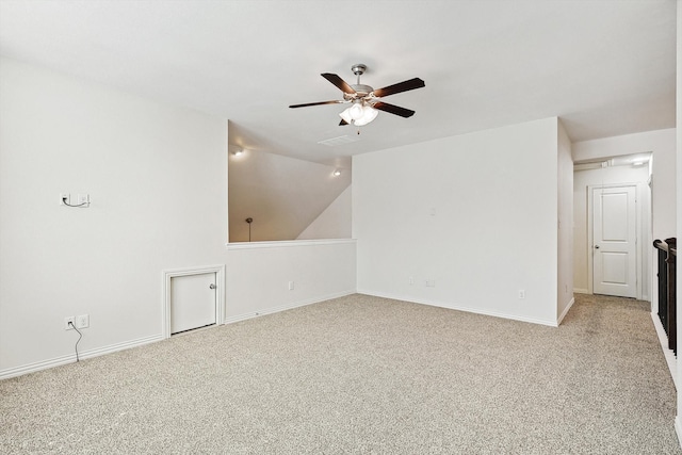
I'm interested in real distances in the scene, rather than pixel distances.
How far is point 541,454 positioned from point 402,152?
4.25 meters

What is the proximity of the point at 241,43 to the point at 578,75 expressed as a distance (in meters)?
2.74

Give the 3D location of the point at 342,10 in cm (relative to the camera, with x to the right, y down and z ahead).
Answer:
(1, -129, 199)

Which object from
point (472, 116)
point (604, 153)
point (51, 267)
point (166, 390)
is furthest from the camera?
point (604, 153)

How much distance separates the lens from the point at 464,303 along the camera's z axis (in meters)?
4.63

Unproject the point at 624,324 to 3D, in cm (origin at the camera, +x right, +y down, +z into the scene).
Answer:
(333, 114, 393)

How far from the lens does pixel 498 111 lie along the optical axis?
372cm

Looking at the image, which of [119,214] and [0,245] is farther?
[119,214]

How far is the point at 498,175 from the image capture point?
4.33 meters

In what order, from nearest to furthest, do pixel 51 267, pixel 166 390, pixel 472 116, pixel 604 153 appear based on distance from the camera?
pixel 166 390
pixel 51 267
pixel 472 116
pixel 604 153

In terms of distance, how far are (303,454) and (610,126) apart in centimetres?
494

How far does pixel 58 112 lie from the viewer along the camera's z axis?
2.82 meters

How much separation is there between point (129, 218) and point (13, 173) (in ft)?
2.85

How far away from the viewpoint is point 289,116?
3.91 metres

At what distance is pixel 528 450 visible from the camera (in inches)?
67.5

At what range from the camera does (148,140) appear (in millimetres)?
3348

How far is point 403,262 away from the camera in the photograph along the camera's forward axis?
527cm

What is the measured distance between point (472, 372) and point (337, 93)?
270cm

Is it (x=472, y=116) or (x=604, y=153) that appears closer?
(x=472, y=116)

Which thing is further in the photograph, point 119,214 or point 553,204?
point 553,204

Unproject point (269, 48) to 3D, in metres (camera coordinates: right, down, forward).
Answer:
(-0.52, -1.29, 2.42)

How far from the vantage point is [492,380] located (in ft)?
8.15

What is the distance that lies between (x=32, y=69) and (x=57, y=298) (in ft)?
6.14
